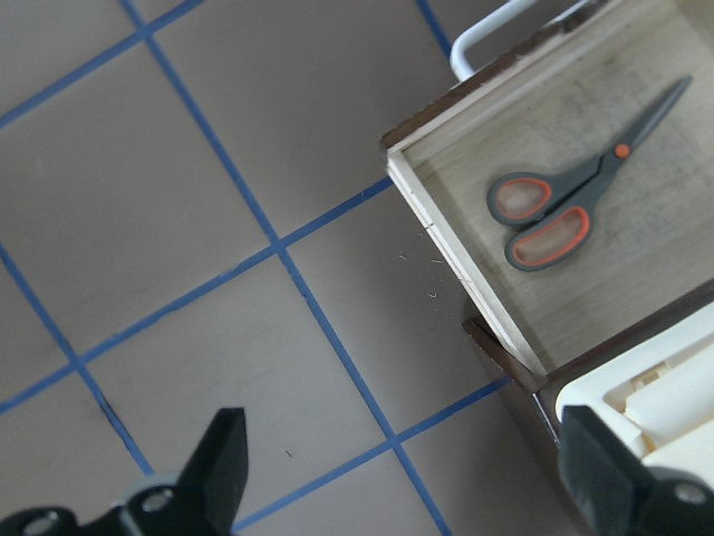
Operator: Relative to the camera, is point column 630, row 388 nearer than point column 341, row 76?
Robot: yep
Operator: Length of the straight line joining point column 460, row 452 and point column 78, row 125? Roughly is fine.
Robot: 51 cm
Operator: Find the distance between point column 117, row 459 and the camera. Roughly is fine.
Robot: 53 cm
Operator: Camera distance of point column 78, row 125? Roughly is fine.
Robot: 51 cm
